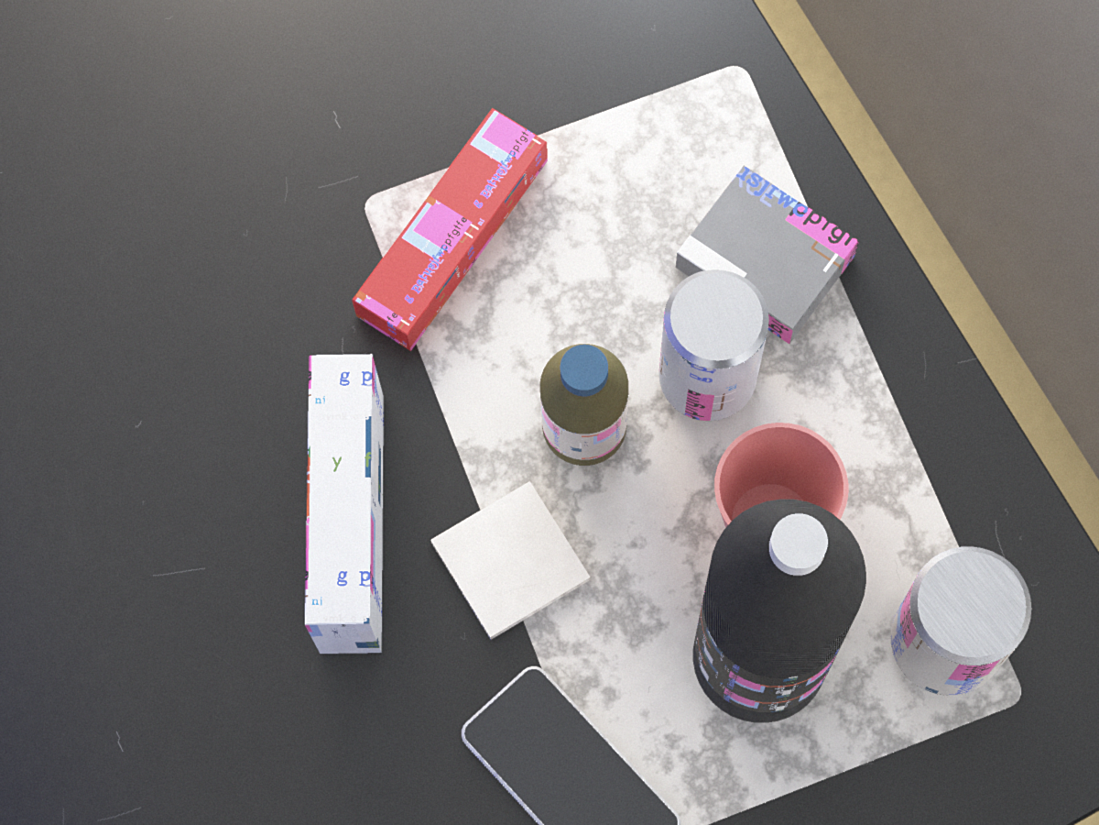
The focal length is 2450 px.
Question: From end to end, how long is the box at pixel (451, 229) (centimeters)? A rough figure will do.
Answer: 17 cm

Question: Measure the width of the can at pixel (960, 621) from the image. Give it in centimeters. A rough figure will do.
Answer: 7 cm

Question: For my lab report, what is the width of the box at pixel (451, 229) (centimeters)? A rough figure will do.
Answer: 5 cm

